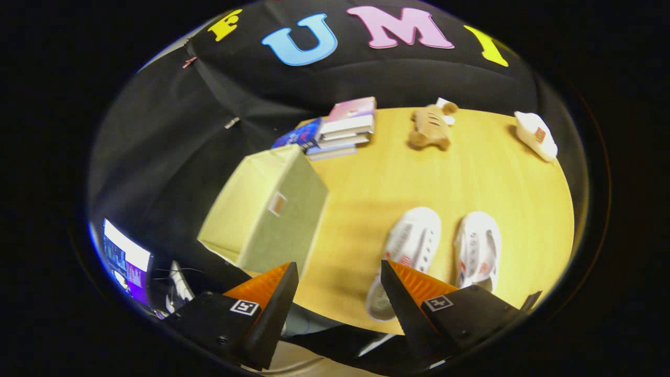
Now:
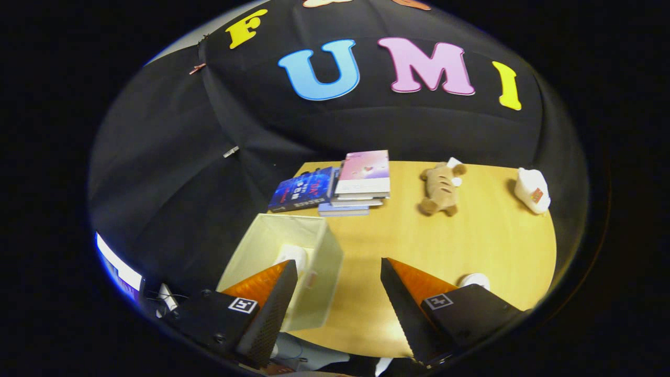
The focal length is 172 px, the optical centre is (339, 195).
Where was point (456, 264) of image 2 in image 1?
[454, 199]
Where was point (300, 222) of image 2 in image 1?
[279, 156]
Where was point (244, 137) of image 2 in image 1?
[243, 109]
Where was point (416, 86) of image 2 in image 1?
[393, 41]
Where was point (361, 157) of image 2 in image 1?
[348, 104]
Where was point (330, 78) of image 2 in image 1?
[310, 45]
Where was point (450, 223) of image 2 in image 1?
[444, 158]
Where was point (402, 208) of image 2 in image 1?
[391, 145]
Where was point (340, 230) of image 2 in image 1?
[328, 171]
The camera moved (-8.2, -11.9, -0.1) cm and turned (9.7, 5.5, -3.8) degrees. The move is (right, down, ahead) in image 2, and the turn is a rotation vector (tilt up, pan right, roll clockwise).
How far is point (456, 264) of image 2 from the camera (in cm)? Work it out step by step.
Match in image 1: (454, 199)
Lens distortion: too large to triangulate
Depth ≈ 32.1 cm
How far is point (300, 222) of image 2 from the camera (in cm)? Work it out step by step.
Match in image 1: (279, 156)
Lens distortion: too large to triangulate
Depth ≈ 36.8 cm
